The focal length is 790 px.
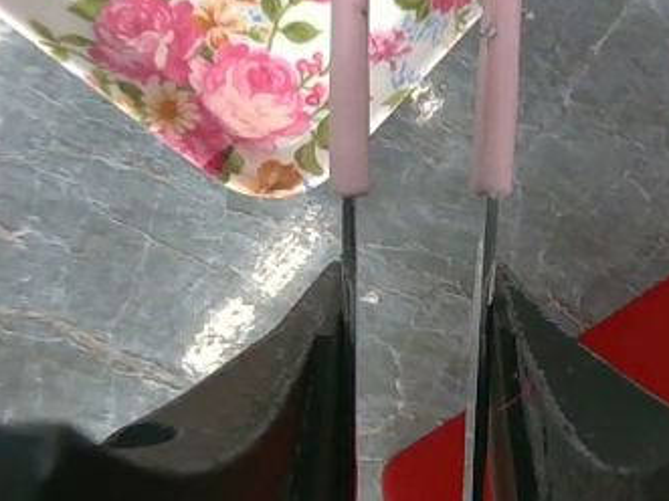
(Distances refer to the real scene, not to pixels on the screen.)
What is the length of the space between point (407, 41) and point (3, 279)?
0.442 feet

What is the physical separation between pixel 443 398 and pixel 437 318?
3.0 cm

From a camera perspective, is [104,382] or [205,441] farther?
[104,382]

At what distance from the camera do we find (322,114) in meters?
0.220

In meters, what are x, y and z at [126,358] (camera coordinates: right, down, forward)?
(-0.062, 0.032, 0.252)

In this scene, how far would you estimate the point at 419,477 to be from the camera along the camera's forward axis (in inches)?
9.97

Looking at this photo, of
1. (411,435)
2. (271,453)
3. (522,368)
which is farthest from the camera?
(411,435)

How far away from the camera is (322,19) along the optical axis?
20.9 centimetres

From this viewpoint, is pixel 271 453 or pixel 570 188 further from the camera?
pixel 570 188

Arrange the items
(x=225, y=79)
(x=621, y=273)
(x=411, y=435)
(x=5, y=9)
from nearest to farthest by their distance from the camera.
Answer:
(x=5, y=9) → (x=225, y=79) → (x=621, y=273) → (x=411, y=435)

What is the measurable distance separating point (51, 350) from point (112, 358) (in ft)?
0.057

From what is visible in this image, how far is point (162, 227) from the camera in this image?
0.236 metres

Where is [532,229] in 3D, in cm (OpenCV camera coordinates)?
(6.1, -0.6, 23.8)

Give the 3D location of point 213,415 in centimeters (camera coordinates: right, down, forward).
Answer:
(-1.2, 1.6, 8.3)

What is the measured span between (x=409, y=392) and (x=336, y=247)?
0.057 metres

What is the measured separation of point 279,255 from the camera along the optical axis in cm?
24.0

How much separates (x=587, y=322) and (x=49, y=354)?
0.166 meters

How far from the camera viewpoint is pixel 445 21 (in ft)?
0.659

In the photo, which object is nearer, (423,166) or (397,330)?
(423,166)

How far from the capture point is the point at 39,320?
0.808ft

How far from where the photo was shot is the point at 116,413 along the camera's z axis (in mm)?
260

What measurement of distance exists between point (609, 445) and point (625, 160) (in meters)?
0.182

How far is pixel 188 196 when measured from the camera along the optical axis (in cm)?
23.2
